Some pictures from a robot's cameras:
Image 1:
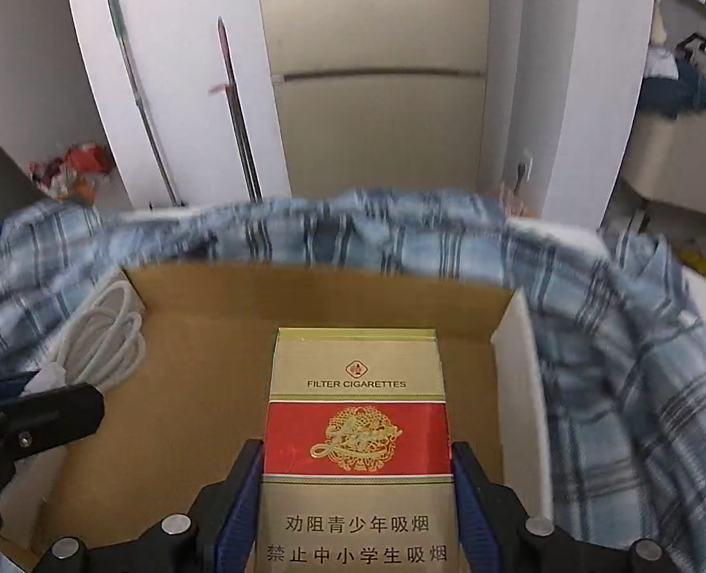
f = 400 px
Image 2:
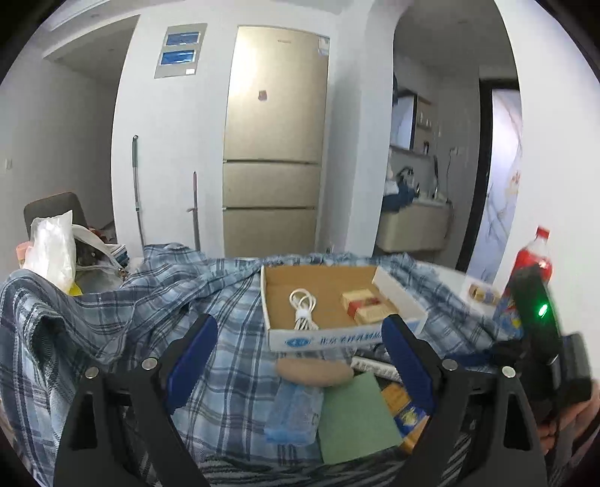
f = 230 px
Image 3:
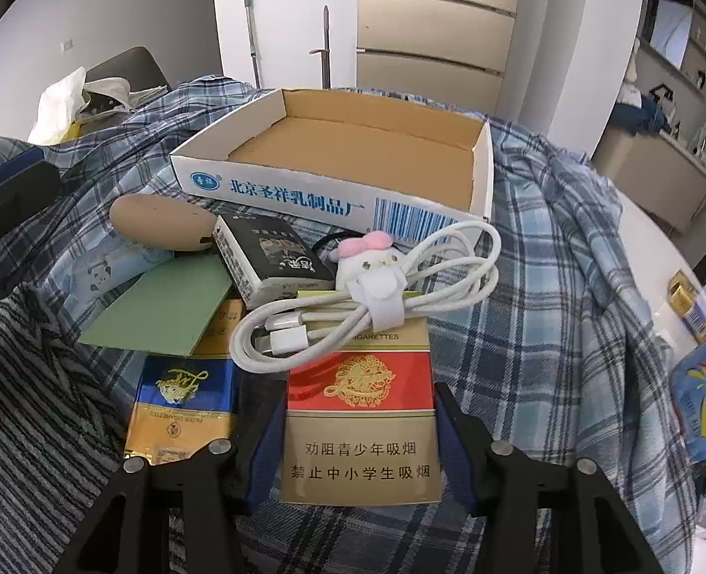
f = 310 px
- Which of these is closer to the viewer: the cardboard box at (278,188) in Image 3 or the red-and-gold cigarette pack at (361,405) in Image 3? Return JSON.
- {"estimate": "red-and-gold cigarette pack"}
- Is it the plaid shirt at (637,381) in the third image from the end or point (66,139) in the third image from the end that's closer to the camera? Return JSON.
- {"estimate": "plaid shirt at (637,381) in the third image from the end"}
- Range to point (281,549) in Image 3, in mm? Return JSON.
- {"estimate_mm": 90}
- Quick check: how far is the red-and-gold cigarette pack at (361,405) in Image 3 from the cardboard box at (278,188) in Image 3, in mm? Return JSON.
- {"estimate_mm": 149}
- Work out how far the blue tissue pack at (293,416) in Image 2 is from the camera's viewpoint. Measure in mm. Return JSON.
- {"estimate_mm": 159}
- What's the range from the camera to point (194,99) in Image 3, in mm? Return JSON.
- {"estimate_mm": 359}
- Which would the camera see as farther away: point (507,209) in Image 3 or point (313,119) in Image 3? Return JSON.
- {"estimate": "point (313,119) in Image 3"}
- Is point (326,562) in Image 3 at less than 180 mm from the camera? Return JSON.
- {"estimate": true}
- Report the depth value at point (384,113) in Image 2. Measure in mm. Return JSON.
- {"estimate_mm": 1221}
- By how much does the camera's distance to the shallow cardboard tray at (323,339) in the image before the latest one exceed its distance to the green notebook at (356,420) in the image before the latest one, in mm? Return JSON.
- {"estimate_mm": 105}
